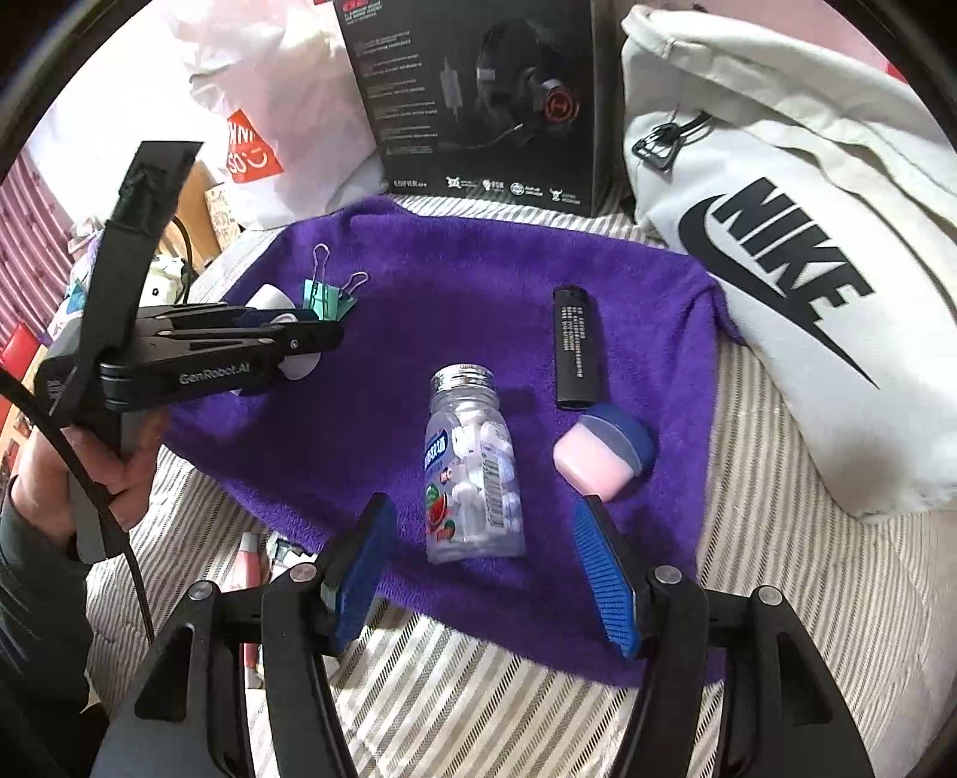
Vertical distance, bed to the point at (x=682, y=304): 28mm.
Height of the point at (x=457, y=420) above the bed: 35mm.
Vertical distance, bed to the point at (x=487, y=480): 34mm.
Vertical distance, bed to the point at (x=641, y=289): 17mm.
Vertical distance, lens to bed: 162mm.
